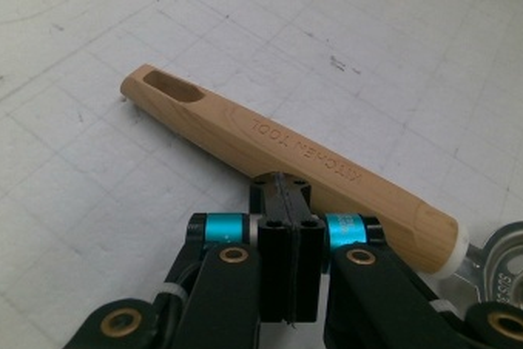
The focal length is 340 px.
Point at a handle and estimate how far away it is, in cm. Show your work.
Location: (264, 142)
Opposite edges: (132, 74), (464, 259)
Span in the image = √((464 − 132)² + (259 − 74)²) = 380 px
True span ≈ 12.0 cm
Depth = focal length × true span / span in the image = 340 × 12.0 / 380 = 10.7 cm
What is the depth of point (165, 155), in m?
0.118
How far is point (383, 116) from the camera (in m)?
0.144
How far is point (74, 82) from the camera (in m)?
0.126
